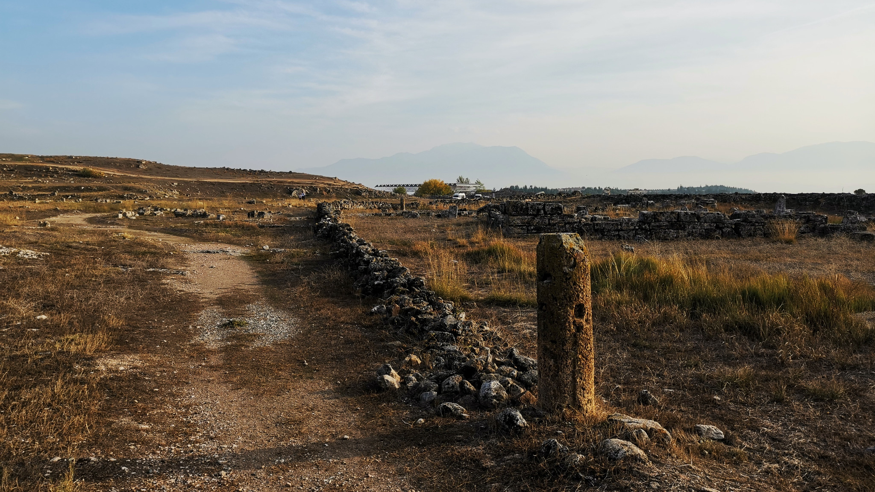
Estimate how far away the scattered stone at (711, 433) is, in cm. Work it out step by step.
Edge pixels: (694, 428), (724, 434)
Real span ≈ 24.5 cm
Span in pixels = sqrt((724 - 694)^2 + (434 - 428)^2) = 31 px
Focal length ≈ 510 px
Depth = focal length * real span / span in pixels = 510 * 24.5 / 31 = 403.1 cm
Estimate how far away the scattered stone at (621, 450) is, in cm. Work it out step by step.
Edge pixels: (599, 450), (645, 454)
Real span ≈ 31.8 cm
Span in pixels = sqrt((645 - 599)^2 + (454 - 450)^2) = 46 px
Depth = focal length * real span / span in pixels = 510 * 31.8 / 46 = 352.6 cm
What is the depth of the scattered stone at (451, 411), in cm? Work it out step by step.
Edge pixels: (436, 411), (469, 416)
Real span ≈ 30.9 cm
Span in pixels = sqrt((469 - 436)^2 + (416 - 411)^2) = 33 px
Depth = focal length * real span / span in pixels = 510 * 30.9 / 33 = 477.5 cm
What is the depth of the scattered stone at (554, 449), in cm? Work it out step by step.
Edge pixels: (539, 451), (568, 450)
Real span ≈ 20.6 cm
Span in pixels = sqrt((568 - 539)^2 + (451 - 450)^2) = 29 px
Depth = focal length * real span / span in pixels = 510 * 20.6 / 29 = 362.3 cm
